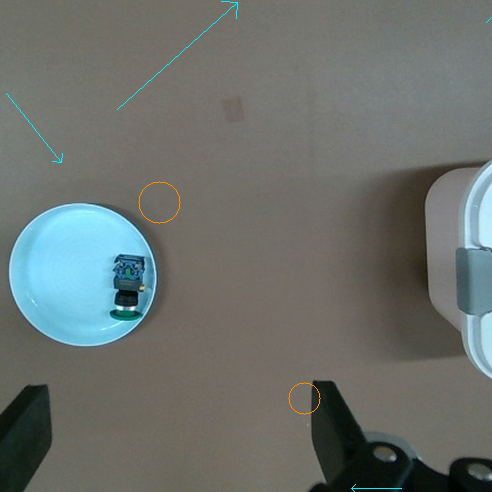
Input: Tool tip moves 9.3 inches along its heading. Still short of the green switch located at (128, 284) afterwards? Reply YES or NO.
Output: YES
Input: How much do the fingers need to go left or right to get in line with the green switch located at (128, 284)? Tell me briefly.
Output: Around 3.6 inches left.
